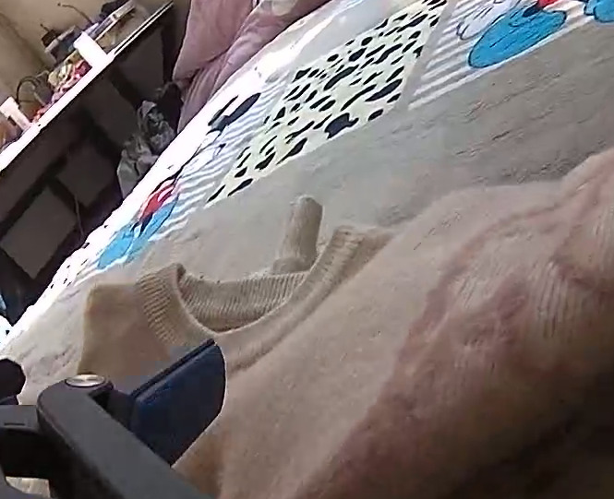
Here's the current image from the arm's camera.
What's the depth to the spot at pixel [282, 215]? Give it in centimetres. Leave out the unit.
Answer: 51.6
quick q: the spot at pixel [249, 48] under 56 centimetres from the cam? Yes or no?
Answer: No.
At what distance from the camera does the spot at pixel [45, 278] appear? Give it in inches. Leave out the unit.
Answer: 78.5
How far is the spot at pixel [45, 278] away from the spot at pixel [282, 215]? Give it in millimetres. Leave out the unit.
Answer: 1676
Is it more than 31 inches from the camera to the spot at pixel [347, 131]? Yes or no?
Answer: No.
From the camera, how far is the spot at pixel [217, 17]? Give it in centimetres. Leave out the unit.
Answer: 145.8
